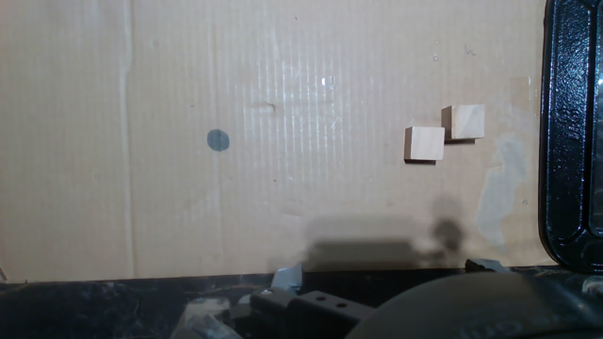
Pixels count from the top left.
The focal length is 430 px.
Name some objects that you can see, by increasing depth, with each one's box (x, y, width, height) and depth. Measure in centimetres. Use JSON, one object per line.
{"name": "wooden cube", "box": [442, 105, 43, 35], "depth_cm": 38.5}
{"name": "wooden cube", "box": [404, 126, 41, 35], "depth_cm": 38.9}
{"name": "black metal frame", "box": [539, 0, 64, 273], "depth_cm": 40.7}

